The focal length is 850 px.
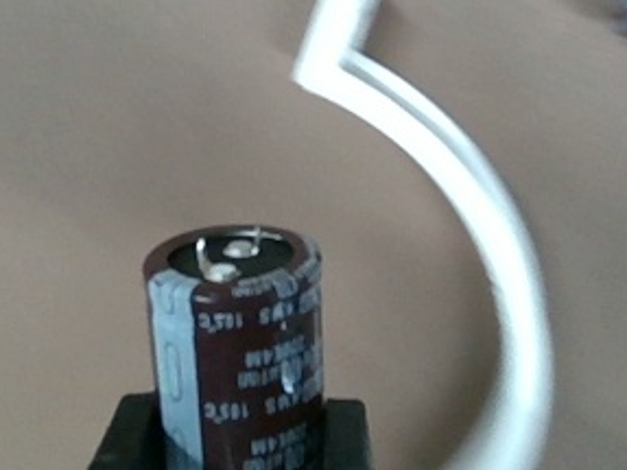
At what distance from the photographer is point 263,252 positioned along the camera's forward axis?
149 millimetres

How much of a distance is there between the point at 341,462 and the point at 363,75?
0.097 m

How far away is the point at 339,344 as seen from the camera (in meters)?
0.244

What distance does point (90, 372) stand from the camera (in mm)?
267

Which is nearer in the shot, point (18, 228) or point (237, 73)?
point (237, 73)

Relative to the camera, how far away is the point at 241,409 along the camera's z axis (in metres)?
0.142

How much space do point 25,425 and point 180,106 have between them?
0.123 meters

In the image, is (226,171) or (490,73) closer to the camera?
(490,73)

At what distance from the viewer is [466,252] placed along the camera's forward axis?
8.92 inches

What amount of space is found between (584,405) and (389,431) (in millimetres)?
54

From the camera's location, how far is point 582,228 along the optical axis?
21.8 centimetres

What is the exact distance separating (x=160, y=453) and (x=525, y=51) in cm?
12.6

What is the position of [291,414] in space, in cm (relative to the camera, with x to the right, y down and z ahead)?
(-0.4, 3.0, 14.6)

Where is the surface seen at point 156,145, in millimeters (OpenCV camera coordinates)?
(-44, -25, 236)

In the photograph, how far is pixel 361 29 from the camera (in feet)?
0.693

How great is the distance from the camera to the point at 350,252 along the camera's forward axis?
0.234m

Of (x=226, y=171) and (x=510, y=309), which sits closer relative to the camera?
(x=510, y=309)
